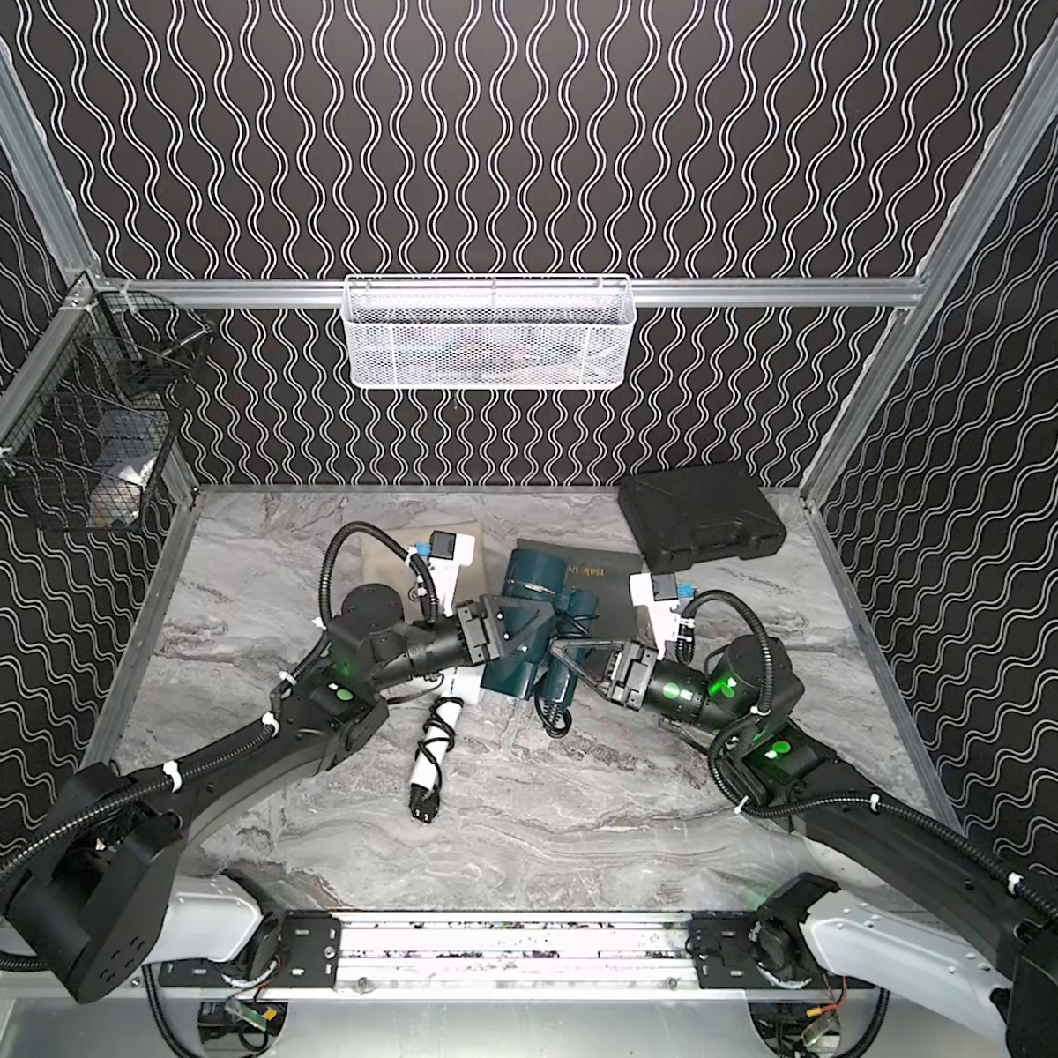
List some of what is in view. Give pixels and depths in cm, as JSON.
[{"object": "white hair dryer", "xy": [424, 794], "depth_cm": 86.0}, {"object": "black plastic case", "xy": [690, 514], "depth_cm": 111.8}, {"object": "white wire basket", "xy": [383, 347], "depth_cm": 88.6}, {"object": "black wire basket", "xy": [108, 389], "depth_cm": 102.0}]
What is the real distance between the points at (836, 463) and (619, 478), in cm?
38.3
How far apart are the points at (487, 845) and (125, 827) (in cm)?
49.3
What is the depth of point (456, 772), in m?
0.90
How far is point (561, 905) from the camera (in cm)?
79.7
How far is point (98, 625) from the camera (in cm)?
98.1
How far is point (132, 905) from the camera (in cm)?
41.8
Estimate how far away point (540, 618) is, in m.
0.68
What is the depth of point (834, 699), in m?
0.97
